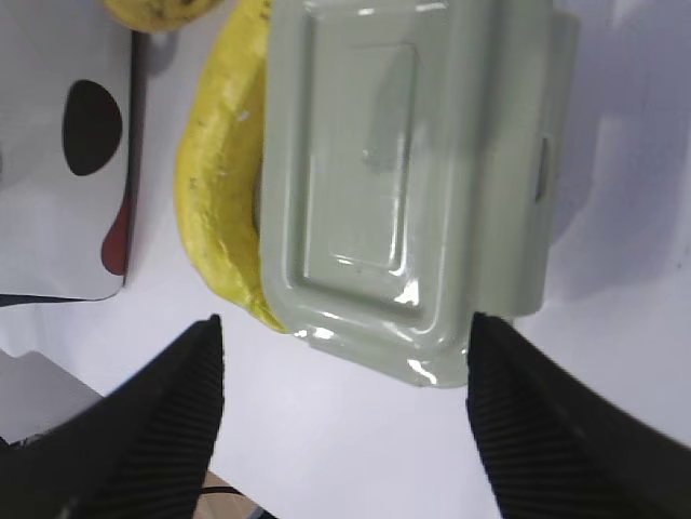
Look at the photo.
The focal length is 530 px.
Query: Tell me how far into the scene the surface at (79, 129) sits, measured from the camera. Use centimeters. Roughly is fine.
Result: Approx. 30 centimetres.
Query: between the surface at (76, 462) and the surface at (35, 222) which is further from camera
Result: The surface at (35, 222).
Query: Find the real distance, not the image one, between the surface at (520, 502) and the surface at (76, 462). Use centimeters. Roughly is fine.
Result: Approx. 7 centimetres.
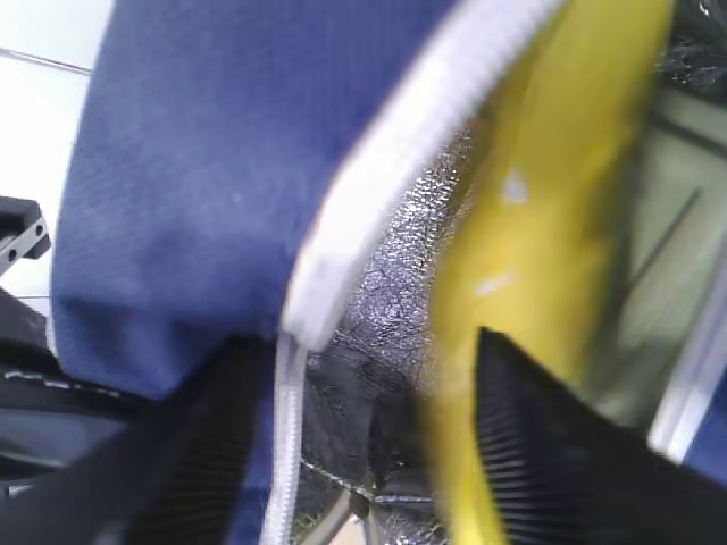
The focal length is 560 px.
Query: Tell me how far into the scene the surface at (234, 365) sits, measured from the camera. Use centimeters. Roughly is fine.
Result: Approx. 10 centimetres.
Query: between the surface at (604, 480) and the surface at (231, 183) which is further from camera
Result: The surface at (231, 183).
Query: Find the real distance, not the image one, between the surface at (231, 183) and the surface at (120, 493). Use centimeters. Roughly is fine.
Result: Approx. 5 centimetres.
